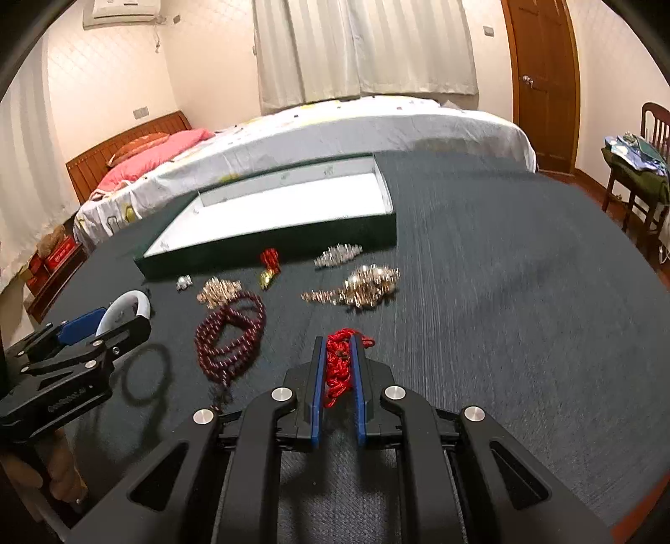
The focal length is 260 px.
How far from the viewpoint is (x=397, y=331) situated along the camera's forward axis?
16.8cm

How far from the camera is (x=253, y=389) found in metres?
0.151

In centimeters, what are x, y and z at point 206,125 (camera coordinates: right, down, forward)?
(-121.7, -142.9, 180.8)

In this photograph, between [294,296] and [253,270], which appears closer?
[294,296]

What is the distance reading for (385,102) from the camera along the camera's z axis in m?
1.116

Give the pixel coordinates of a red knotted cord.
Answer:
(337, 368)

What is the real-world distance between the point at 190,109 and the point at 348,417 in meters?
2.663

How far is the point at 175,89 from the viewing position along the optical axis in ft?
4.992

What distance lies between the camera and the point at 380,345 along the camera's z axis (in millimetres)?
162

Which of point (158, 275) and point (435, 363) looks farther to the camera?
point (158, 275)

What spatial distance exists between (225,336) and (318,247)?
11.7 cm

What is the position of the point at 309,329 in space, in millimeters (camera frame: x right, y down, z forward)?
(-21, 35, 182)

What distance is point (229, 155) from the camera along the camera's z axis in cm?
62.6

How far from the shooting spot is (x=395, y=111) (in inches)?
21.64

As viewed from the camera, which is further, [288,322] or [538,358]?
[288,322]

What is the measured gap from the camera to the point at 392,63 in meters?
1.293

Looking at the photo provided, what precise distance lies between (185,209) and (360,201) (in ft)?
0.986

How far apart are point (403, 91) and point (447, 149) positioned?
1392 mm
